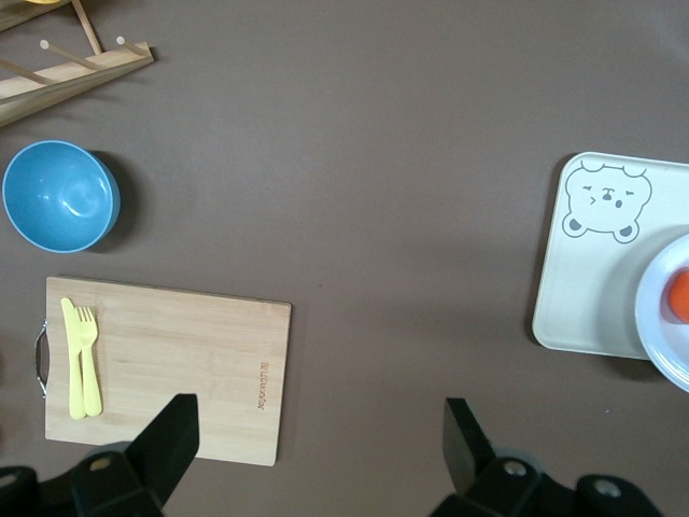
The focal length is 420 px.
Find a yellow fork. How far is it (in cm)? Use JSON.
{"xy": [87, 360], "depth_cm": 56.6}
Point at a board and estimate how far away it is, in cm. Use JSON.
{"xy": [173, 372], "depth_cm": 57.4}
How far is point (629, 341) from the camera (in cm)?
57.1
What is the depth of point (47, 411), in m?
0.583
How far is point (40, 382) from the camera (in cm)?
58.6
